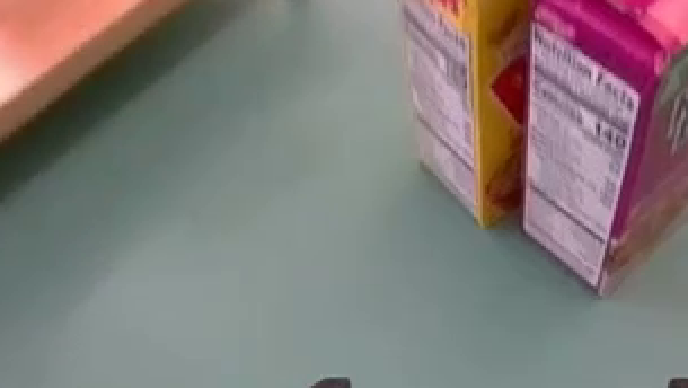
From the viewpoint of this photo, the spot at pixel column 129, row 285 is 30 cm away.
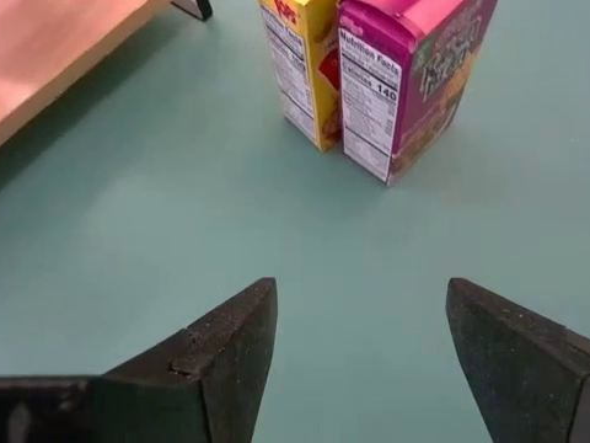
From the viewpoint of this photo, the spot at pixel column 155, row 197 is 28 cm away.
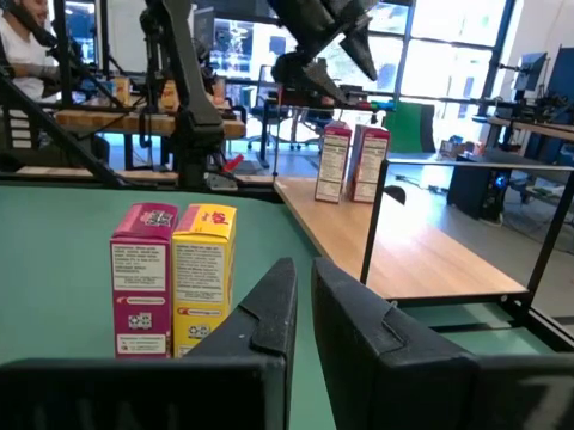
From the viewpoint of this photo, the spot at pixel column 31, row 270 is 41 cm away.
